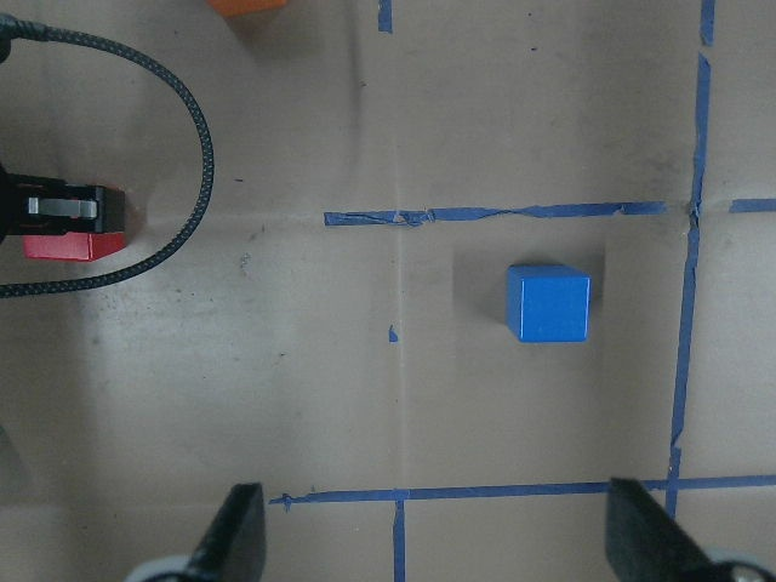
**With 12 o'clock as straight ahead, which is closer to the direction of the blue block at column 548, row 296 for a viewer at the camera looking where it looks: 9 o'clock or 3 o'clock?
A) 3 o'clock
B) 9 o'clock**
A

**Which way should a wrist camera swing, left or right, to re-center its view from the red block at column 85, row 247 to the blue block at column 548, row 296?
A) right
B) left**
A

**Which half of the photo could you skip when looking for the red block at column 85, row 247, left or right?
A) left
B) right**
B

